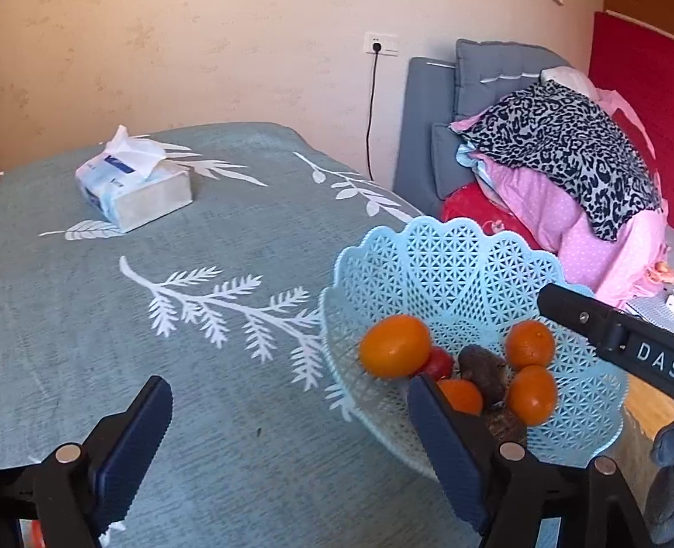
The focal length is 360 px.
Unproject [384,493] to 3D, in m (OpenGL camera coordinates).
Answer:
(0.029, -0.117, -0.167)

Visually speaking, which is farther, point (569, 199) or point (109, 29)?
point (569, 199)

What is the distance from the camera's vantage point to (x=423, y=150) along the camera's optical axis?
1.490m

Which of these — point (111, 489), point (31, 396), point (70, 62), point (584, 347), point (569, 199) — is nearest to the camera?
point (111, 489)

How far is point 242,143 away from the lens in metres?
0.501

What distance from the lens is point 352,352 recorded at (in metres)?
0.208

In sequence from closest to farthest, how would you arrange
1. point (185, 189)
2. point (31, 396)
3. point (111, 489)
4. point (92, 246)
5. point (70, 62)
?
point (111, 489)
point (31, 396)
point (92, 246)
point (185, 189)
point (70, 62)

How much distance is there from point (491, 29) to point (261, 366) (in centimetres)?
210.9

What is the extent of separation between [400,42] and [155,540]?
5.428 ft

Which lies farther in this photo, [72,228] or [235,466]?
[72,228]

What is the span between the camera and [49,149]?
0.778 meters

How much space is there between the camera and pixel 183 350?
0.222m

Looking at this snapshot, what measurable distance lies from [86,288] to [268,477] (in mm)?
215

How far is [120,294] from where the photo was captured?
250 millimetres

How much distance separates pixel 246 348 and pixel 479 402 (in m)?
0.151

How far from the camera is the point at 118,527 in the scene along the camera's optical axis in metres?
0.124

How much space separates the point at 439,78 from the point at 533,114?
43.9 centimetres

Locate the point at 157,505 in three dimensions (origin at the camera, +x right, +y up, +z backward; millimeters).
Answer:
(-88, -120, -140)

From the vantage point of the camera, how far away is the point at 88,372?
0.191 m

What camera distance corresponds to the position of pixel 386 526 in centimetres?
15.1

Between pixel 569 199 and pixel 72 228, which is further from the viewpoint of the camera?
pixel 569 199

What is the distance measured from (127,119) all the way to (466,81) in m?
1.319

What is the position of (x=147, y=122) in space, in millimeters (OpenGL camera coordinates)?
(-576, 482, -938)
